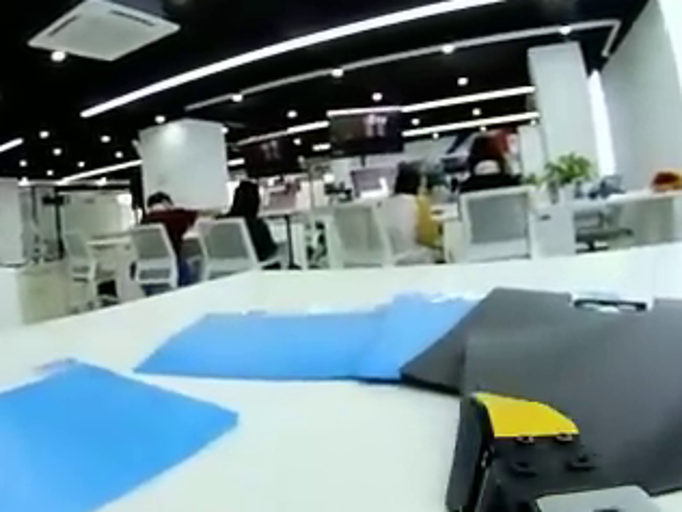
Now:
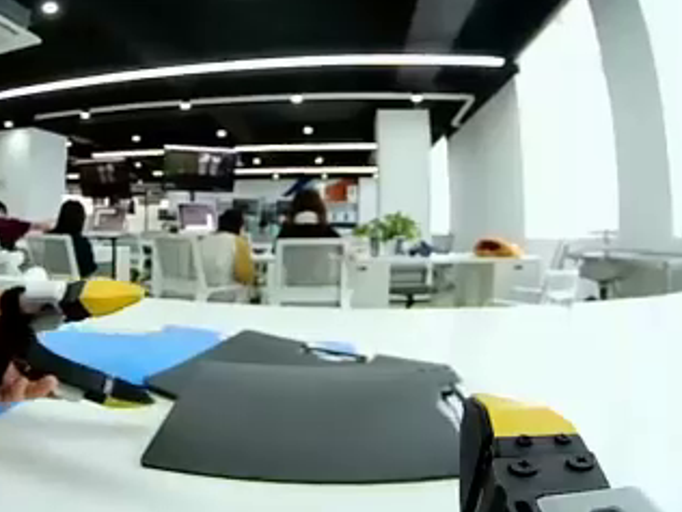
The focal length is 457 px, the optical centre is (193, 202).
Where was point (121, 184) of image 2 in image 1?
[289, 160]
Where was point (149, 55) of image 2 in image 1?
[288, 25]
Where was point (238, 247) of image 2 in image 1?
[419, 208]
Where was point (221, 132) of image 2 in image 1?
[376, 95]
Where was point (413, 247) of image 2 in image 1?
[593, 189]
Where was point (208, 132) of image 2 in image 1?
[364, 97]
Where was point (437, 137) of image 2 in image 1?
[590, 70]
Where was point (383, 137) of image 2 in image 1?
[538, 77]
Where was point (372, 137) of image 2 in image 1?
[527, 79]
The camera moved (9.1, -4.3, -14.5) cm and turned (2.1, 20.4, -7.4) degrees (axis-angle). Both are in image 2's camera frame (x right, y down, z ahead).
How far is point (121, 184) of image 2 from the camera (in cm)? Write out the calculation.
In image 1: (289, 160)
Lens distortion: small
With the camera's turn undone = (289, 160) rotated by (-2.1, -20.4, 7.4) degrees = (128, 179)
Parallax in x = 128 − 121 = 7 px, too small to triangulate
Estimated depth ≈ 428.1 cm
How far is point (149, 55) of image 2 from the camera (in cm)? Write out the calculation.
In image 1: (288, 25)
Lens distortion: too large to triangulate
Estimated depth ≈ 483.5 cm
